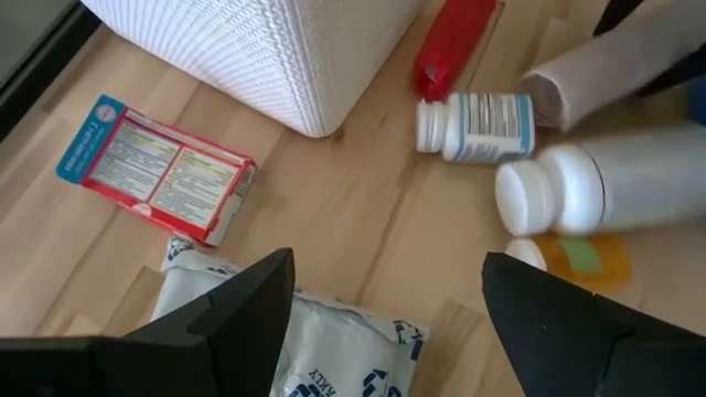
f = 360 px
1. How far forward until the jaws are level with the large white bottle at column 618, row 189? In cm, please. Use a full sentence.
Ignoring sideways offset, the large white bottle at column 618, row 189 is ahead of the fingertips along the gripper's axis by 13.6 centimetres.
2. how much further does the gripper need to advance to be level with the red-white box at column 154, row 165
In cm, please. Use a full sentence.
Looking down the gripper's axis, the fingertips are behind the red-white box at column 154, row 165 by 18.7 centimetres.
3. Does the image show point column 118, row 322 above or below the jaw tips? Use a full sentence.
Point column 118, row 322 appears below the jaw tips in the image.
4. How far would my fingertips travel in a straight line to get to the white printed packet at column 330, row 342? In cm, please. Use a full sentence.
From the end effector fingertips to the white printed packet at column 330, row 342 it is 13.2 centimetres.
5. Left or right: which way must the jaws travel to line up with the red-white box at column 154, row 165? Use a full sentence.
To bring the tool in line with the red-white box at column 154, row 165, nudge it left.
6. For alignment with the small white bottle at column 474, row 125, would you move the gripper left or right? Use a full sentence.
Aligning the TCP with the small white bottle at column 474, row 125 requires a shift to the right.
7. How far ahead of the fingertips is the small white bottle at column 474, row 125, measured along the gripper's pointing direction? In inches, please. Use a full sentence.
Ignoring sideways offset, the small white bottle at column 474, row 125 is ahead of the fingertips along the gripper's axis by 7.3 inches.
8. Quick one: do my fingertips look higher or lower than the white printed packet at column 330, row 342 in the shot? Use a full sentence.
In the shot, the fingertips appear higher than the white printed packet at column 330, row 342.
